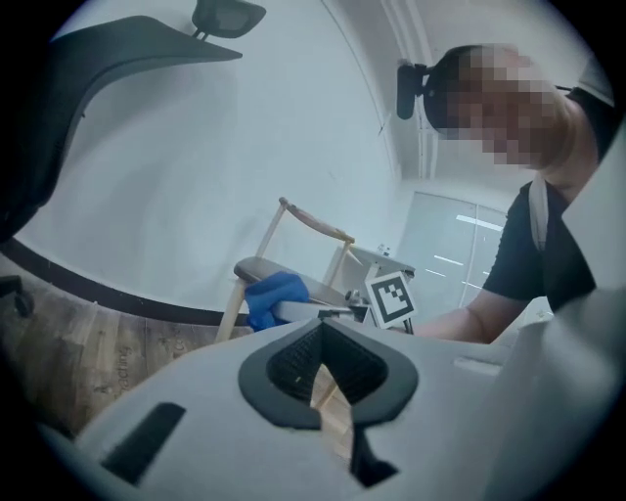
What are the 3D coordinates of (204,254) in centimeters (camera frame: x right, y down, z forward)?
(-44.6, 2.5, 50.3)

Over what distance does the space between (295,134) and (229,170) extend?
0.40 metres

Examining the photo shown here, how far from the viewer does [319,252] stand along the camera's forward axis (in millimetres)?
1079

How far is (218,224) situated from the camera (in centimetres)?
51.9

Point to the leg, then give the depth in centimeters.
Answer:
[230,316], 26.3 centimeters

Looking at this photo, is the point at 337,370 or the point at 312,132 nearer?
the point at 337,370

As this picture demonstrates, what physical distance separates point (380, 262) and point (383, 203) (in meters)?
1.12

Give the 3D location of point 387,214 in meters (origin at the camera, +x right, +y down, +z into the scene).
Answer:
(1.082, -0.521, 2.115)

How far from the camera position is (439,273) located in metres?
1.68

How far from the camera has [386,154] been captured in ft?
5.27

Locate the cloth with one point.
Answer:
(275, 298)

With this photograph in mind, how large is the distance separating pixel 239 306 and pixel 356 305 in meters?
0.23

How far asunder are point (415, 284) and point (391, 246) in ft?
2.19

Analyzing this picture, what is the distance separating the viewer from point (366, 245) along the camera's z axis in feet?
5.62

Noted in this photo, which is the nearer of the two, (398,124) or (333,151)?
(333,151)

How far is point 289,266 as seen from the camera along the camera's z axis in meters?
0.88

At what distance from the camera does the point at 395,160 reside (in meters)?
1.94

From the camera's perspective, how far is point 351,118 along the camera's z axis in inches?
36.53

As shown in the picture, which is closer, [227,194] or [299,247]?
[227,194]
